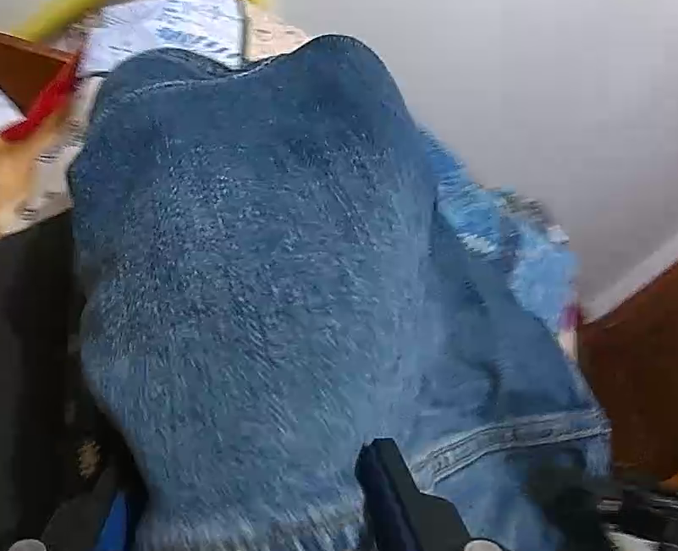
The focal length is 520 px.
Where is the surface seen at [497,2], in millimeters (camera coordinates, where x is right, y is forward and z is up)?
(423, 1153, 692)

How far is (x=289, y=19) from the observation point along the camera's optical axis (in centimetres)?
113.4

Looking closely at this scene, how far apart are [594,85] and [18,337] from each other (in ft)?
5.318

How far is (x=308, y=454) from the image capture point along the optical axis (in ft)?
0.317

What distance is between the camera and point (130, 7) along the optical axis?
38.6cm

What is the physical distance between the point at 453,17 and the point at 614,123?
70.2cm

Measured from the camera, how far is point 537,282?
0.698 m

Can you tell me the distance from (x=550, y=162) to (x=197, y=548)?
5.720ft

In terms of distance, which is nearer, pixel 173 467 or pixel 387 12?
pixel 173 467

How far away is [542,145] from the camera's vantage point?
60.89 inches

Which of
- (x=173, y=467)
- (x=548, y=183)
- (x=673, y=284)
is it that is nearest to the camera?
(x=173, y=467)

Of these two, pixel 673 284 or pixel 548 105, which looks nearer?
pixel 548 105

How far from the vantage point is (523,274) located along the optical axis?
0.668 metres

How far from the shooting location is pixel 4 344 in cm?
18.7

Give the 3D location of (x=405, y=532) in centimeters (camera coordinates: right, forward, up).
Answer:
(1.3, 8.5, -4.5)

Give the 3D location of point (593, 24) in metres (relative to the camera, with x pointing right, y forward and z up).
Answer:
(0.732, 1.205, 0.701)

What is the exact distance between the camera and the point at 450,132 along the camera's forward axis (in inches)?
58.29

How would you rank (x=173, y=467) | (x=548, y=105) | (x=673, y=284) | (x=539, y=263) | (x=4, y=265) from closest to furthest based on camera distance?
(x=173, y=467) < (x=4, y=265) < (x=539, y=263) < (x=548, y=105) < (x=673, y=284)

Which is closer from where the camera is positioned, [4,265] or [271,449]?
[271,449]

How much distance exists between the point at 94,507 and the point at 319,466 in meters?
0.046

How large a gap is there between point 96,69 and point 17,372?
237 millimetres

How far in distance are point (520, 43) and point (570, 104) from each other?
0.965 ft

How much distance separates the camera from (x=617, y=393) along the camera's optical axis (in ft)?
6.868
